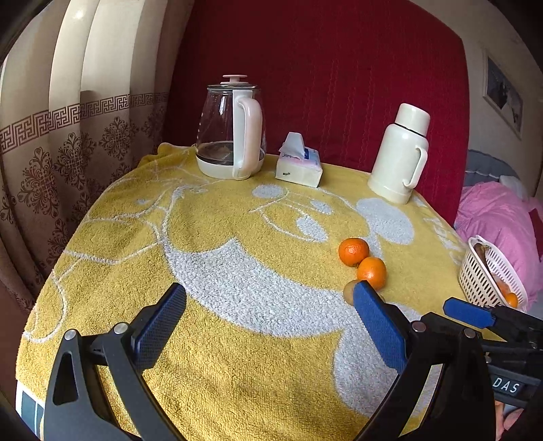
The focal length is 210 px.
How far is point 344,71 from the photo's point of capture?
2.459 feet

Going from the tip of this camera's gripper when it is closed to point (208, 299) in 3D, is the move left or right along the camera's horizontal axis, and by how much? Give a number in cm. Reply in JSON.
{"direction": "left", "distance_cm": 5.9}

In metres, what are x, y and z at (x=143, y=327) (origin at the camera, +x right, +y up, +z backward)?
(-0.051, -0.042, -0.066)

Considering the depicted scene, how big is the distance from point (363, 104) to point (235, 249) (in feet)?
3.134

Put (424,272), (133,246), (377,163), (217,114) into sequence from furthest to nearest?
(377,163), (217,114), (424,272), (133,246)

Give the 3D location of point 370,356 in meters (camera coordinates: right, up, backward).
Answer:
(0.097, -0.127, -0.152)

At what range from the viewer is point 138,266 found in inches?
7.70

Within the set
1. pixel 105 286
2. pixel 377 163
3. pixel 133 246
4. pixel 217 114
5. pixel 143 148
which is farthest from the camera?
pixel 143 148

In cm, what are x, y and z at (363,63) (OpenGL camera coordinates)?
(46.4, 78.9, -72.2)

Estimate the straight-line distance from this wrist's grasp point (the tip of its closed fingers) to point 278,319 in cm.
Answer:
7.6

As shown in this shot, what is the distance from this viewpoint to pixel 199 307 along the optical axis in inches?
6.99

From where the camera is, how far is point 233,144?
36.5 centimetres

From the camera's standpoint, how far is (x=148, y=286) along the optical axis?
7.14 inches

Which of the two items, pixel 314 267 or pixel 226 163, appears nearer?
pixel 314 267

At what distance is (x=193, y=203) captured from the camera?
0.995 feet

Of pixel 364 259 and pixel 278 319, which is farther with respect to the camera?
pixel 364 259

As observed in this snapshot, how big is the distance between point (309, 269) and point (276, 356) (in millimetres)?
115

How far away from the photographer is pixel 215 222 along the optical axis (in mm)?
280

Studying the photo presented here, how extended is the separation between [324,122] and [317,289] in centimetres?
85.1

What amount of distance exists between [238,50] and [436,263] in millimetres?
1088

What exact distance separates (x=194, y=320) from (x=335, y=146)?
926mm

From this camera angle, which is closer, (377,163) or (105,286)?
(105,286)

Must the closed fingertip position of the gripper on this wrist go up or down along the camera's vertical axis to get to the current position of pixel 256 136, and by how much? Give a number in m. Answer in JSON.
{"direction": "up", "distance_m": 0.174}

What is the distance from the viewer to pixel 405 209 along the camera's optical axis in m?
0.422

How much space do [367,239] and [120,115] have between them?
0.746m

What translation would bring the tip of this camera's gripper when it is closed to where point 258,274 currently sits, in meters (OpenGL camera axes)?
(-0.012, -0.021, -0.093)

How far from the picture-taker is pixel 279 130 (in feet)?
2.864
